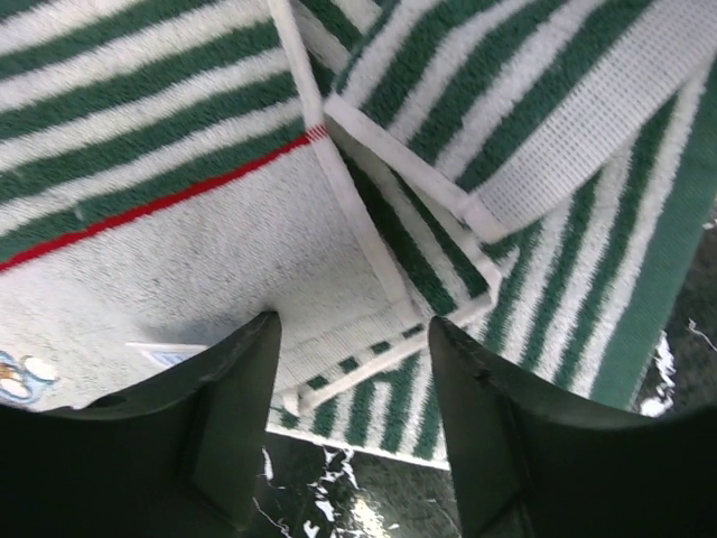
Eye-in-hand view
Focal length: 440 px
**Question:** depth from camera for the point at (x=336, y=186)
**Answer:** ~13.1 centimetres

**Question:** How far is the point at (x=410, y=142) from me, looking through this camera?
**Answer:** ~11.7 centimetres

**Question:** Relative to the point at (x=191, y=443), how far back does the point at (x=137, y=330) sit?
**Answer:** ~7.4 centimetres

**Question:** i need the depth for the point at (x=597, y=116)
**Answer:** ~10.1 centimetres

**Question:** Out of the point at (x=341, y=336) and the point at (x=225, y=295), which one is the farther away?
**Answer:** The point at (x=341, y=336)

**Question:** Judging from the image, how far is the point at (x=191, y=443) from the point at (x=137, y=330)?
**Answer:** ~8.8 centimetres

